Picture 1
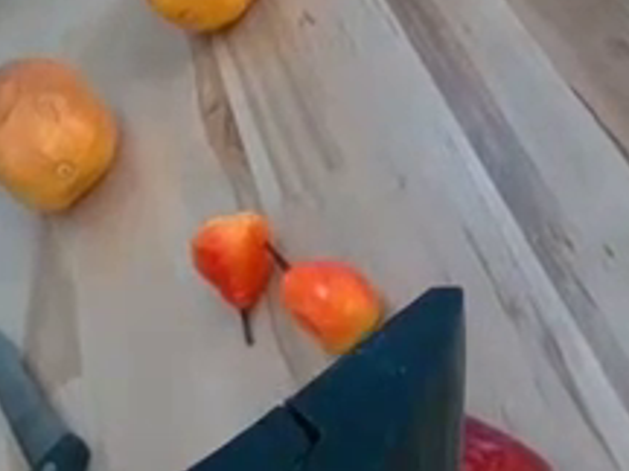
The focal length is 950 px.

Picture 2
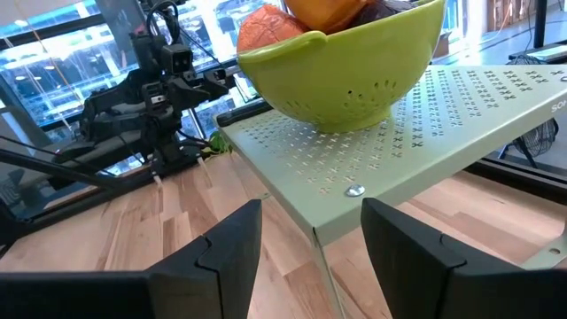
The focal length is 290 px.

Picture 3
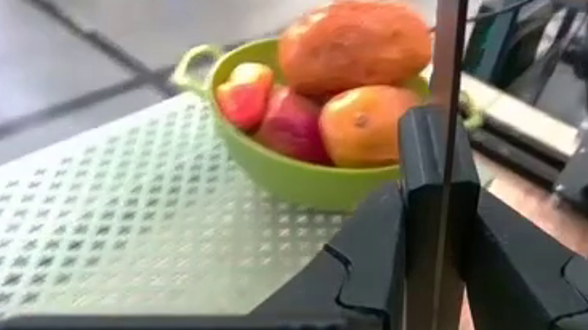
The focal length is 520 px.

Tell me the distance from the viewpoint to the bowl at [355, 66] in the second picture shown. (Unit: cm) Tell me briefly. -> Roughly 15.6 cm from the viewpoint.
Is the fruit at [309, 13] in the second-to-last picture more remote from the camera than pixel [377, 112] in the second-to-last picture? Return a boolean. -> false
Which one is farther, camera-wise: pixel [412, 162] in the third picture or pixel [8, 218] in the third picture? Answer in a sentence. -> Pixel [8, 218] in the third picture is farther.
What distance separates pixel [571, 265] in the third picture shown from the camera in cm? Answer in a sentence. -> I'd estimate 6.6 cm.
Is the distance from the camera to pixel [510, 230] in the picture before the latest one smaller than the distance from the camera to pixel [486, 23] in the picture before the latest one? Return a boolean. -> true
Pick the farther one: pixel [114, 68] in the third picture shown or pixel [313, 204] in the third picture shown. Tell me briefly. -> Looks like pixel [114, 68] in the third picture shown.
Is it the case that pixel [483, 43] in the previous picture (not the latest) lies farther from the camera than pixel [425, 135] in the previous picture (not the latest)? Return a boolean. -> true
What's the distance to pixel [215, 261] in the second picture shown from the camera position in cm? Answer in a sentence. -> I'd estimate 6.1 cm.
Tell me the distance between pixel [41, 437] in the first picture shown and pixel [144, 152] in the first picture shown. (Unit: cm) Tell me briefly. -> Just about 14.1 cm.
